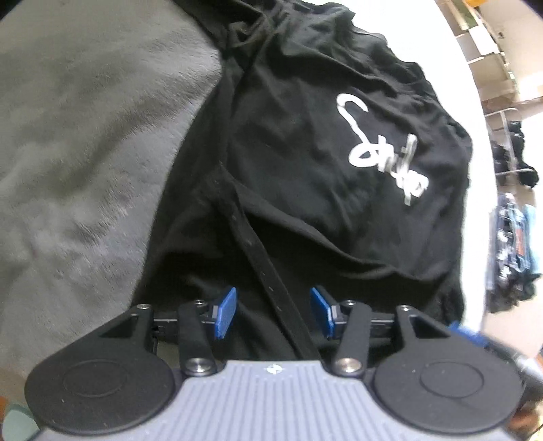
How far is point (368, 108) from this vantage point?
0.803 ft

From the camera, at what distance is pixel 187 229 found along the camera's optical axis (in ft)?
0.550

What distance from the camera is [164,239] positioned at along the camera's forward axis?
0.537 ft

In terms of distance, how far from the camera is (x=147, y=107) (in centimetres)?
17.0

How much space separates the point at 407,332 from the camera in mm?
71

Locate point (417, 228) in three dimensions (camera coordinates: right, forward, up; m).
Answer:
(0.186, 0.290, 0.006)

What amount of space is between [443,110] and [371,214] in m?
0.301

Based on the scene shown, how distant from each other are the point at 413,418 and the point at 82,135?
0.242 meters

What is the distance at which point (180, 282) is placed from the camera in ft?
0.562

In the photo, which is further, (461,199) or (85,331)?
(461,199)

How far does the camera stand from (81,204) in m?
0.146

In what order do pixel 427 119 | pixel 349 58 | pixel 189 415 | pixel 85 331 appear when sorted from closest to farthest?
pixel 189 415
pixel 85 331
pixel 349 58
pixel 427 119

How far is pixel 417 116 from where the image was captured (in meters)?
0.300

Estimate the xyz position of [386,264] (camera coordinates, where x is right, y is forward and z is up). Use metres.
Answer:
(0.117, 0.246, -0.033)

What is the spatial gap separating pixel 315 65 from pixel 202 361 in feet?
0.842

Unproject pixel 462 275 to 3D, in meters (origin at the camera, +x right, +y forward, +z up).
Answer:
(0.387, 0.407, -0.088)

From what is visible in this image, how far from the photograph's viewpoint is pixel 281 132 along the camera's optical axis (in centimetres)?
19.8

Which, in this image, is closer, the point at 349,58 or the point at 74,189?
the point at 74,189

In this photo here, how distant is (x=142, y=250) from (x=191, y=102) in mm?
126

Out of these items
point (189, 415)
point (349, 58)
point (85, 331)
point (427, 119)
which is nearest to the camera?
point (189, 415)

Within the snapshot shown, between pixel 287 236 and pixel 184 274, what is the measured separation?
84 mm

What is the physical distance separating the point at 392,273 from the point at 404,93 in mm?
265

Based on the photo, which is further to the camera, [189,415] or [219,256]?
[219,256]
